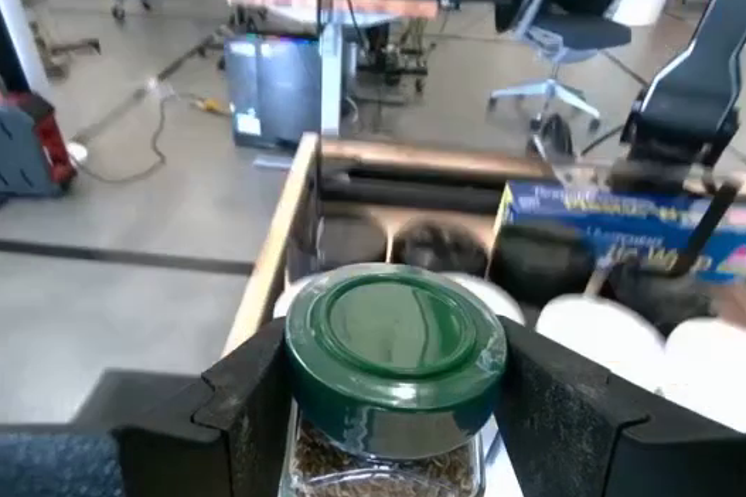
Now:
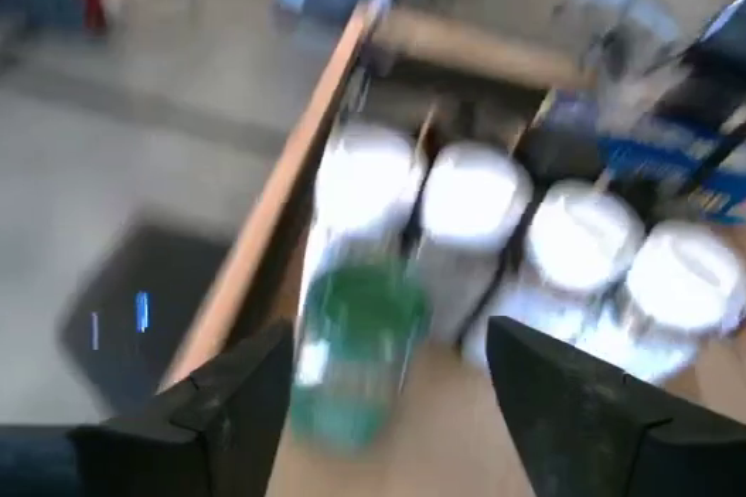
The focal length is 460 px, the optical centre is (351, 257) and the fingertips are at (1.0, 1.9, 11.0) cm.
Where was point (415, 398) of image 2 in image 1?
out of view
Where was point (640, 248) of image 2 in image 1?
[660, 357]
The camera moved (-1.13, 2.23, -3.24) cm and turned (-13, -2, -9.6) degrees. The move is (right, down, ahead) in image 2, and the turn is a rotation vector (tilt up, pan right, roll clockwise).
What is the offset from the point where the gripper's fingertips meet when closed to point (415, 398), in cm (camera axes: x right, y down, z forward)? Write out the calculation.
Match in image 1: out of view, so can't triangulate
Depth by eye ≈ 25.0 cm
Right of the camera = (x − centre x) × depth ÷ focal length = (415 − 351) × 25.0 ÷ 460 = 3.5 cm
Down from the camera = (y − centre y) × depth ÷ focal length = (398 − 257) × 25.0 ÷ 460 = 7.7 cm
Offset = (right, down, depth) − fingertips = (3.5, 7.7, 25.0) − (1.0, 1.9, 11.0) = (2.5, 5.8, 14.0) cm
Between the fingers? no
